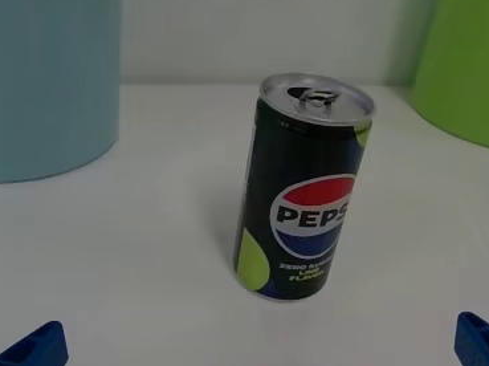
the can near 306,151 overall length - 0.112 m
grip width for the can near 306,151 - 0.048 m
